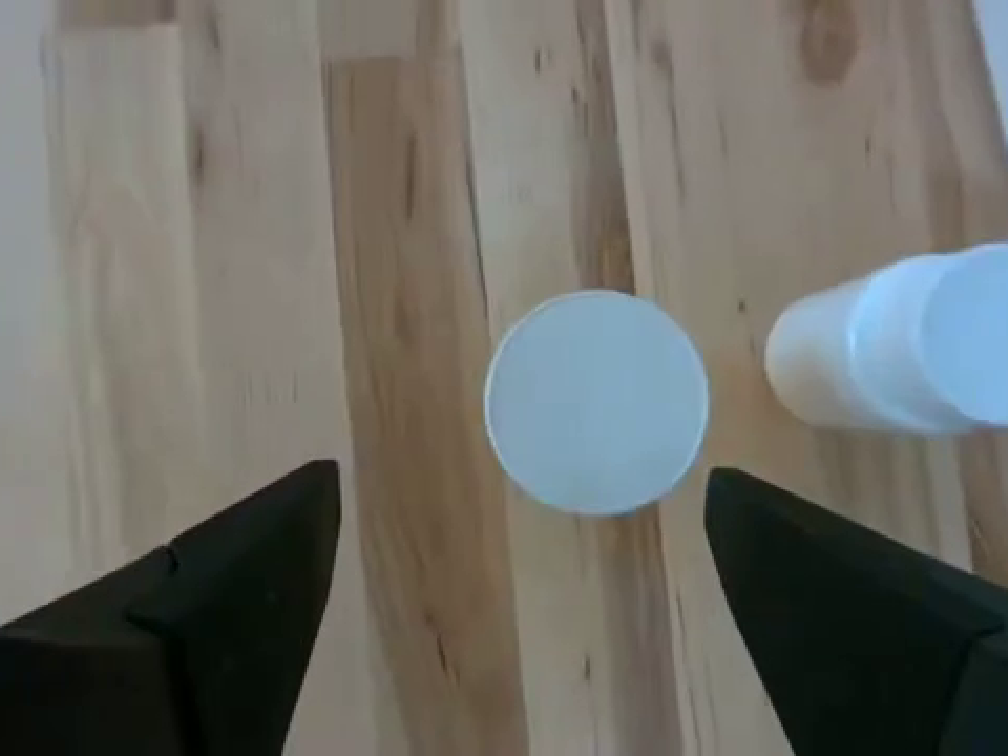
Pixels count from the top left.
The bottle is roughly 4.4 centimetres across.
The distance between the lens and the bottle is 13.4 centimetres.
